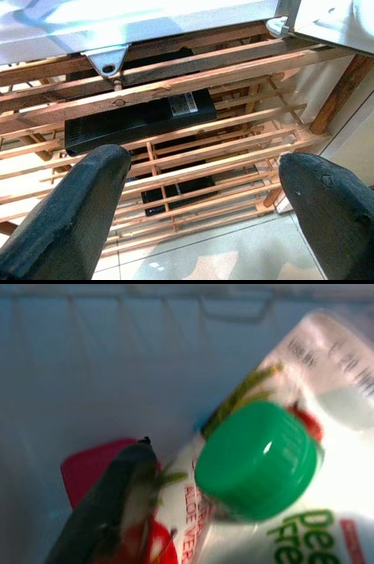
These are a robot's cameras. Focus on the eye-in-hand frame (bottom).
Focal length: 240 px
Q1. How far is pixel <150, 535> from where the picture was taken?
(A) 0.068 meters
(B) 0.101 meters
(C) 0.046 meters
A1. (A)

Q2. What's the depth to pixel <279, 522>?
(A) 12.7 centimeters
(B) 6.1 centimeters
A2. (B)

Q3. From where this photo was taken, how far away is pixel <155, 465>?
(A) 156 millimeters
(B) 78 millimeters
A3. (B)

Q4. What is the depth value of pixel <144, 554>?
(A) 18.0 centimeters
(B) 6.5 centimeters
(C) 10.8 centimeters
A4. (B)

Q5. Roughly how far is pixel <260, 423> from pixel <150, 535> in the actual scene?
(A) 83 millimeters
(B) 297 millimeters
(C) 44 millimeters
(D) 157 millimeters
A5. (C)

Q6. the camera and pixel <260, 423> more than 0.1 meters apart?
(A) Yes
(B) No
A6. (B)

